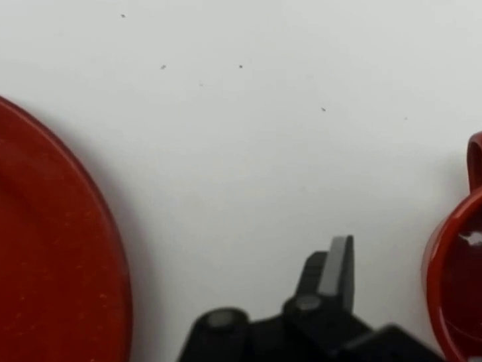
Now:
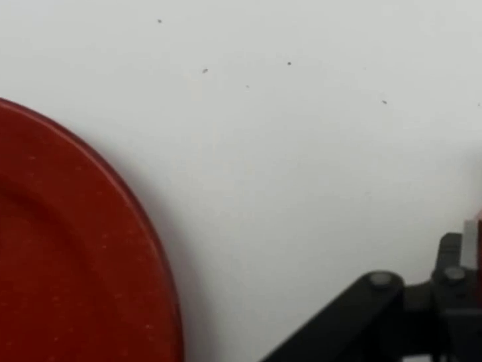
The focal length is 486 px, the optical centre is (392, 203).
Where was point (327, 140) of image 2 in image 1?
[270, 142]
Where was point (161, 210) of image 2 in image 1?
[119, 193]
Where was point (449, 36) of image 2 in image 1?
[386, 56]
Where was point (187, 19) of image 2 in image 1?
[150, 18]
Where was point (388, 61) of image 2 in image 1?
[330, 75]
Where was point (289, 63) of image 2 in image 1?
[241, 68]
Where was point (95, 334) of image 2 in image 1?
[57, 297]
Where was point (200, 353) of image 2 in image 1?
[148, 318]
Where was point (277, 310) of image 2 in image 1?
[217, 287]
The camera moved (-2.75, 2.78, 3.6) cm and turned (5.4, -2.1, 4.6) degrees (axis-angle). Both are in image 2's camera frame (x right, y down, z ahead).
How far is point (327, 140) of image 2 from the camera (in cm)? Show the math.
Match in image 1: (270, 142)
Lens distortion: small
Without the rotation = (270, 142) rotated by (-5.4, 2.1, -4.6) degrees = (287, 197)
Shift in y = 197 − 140 = 57 px
Pixels from centre = 197 − 203 = -6 px
Depth = (focal length × move down − pixels from centre × move ahead) ÷ shift = (486 × 2.78 − (-6) × 3.6) ÷ 57 = (1351.08 − (-21.6)) ÷ 57 = 1372.68 ÷ 57 = 24.1 cm
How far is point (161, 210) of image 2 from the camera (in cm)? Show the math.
Match in image 1: (119, 193)
Lens distortion: small
Without the rotation = (119, 193) rotated by (-5.4, 2.1, -4.6) degrees = (143, 260)
Shift in y = 260 − 210 = 50 px
Pixels from centre = 260 − 203 = 57 px
Depth = (focal length × move down − pixels from centre × move ahead) ÷ shift = (486 × 2.78 − 57 × 3.6) ÷ 50 = (1351.08 − 205.2) ÷ 50 = 1145.88 ÷ 50 = 22.9 cm
